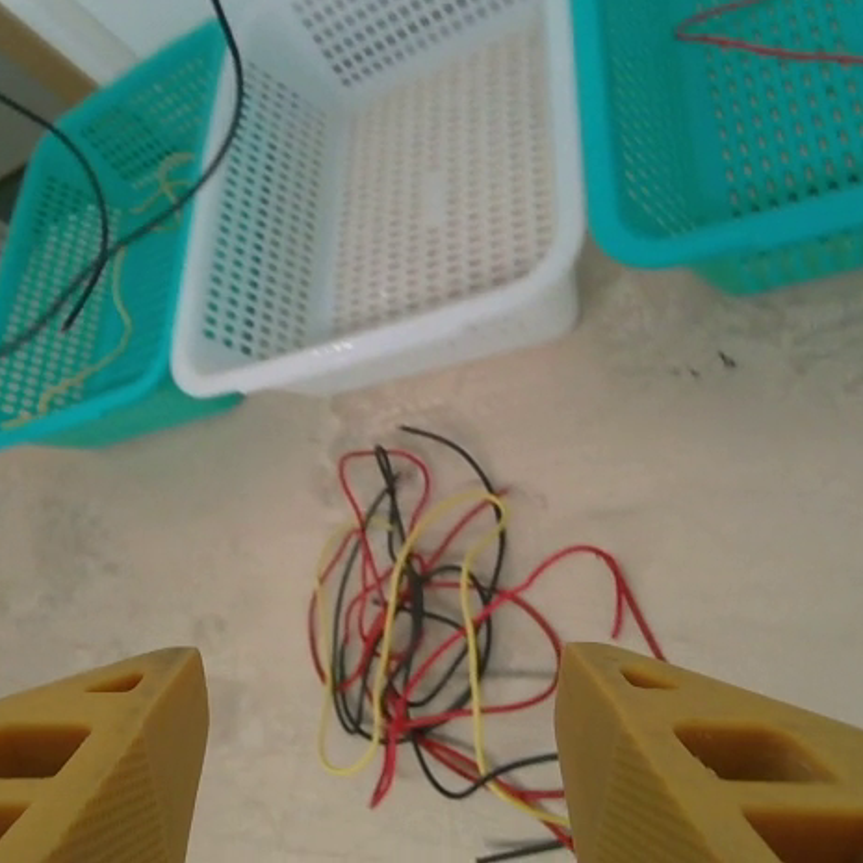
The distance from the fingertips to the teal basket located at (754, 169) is 39.9 centimetres.
